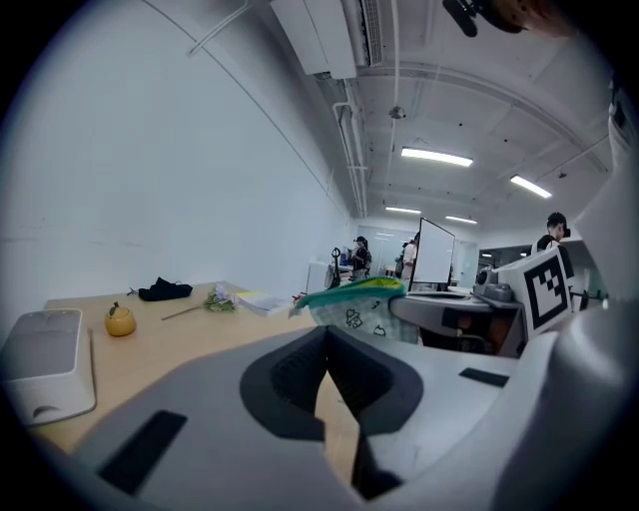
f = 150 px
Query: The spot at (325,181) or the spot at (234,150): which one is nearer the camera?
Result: The spot at (234,150), I think.
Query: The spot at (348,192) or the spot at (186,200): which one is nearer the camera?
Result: The spot at (186,200), I think.
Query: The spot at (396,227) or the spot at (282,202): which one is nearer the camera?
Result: The spot at (282,202), I think.
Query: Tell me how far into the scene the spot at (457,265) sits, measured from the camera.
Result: It's about 4.4 m away.
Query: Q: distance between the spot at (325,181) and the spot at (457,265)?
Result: 5.4 m
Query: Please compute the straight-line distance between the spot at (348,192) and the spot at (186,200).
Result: It comes to 4.4 m.
